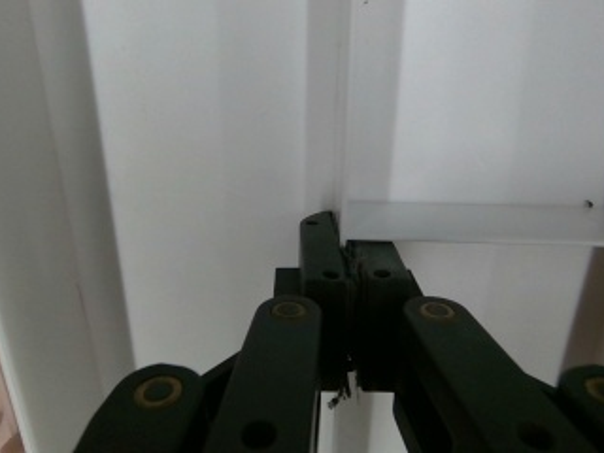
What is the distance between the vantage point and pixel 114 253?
0.17m

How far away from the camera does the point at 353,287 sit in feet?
0.28

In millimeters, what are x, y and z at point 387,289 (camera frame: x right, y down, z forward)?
(17, 12, 79)

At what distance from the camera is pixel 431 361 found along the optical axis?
62 millimetres

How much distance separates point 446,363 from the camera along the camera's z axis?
0.198ft

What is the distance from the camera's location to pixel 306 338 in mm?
66

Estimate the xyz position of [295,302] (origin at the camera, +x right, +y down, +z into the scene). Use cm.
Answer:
(-0.1, 1.4, 7.5)

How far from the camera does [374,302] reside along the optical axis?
0.264ft

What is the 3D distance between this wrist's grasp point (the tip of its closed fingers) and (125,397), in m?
0.07

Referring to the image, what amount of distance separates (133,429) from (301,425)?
21 millimetres

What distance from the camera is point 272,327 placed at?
0.223 feet

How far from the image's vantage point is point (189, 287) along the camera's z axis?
175 millimetres

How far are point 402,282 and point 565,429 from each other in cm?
3.6

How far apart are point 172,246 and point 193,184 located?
2.9cm

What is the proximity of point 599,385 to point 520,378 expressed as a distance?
1.1 cm

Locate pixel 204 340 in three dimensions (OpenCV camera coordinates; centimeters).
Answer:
(-4.3, 5.1, 18.3)

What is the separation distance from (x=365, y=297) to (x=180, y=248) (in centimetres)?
10.8

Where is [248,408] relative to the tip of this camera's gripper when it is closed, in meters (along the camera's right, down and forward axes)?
(-0.017, 0.016, -0.061)

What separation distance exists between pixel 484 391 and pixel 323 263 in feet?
0.14

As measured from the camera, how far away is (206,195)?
0.16m
